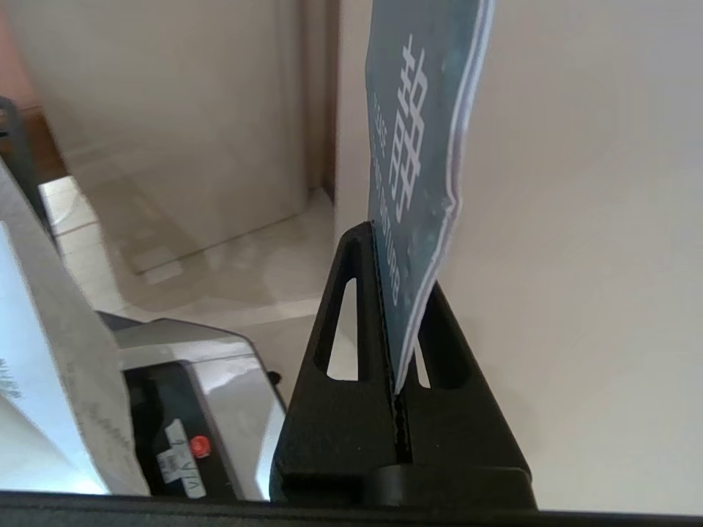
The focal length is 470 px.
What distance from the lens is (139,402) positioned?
660 mm

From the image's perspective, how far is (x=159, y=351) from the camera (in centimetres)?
69.2

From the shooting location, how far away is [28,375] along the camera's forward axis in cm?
20.1

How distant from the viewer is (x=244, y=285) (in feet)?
3.456

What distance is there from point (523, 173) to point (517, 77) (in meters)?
0.074

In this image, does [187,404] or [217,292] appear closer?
[187,404]

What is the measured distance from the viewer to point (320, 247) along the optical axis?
1.101m

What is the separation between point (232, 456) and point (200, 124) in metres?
0.572

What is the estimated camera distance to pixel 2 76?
0.673 m

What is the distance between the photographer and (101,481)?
0.269 meters

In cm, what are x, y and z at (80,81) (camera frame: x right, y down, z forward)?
(-40.8, -27.4, 68.9)

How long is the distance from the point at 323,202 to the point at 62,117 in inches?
23.44

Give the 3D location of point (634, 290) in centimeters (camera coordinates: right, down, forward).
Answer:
(20.1, 1.9, 34.5)

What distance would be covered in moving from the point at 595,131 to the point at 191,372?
0.607m

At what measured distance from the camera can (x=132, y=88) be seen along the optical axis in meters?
0.743

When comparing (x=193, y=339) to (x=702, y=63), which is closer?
(x=702, y=63)

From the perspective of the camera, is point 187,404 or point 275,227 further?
point 275,227
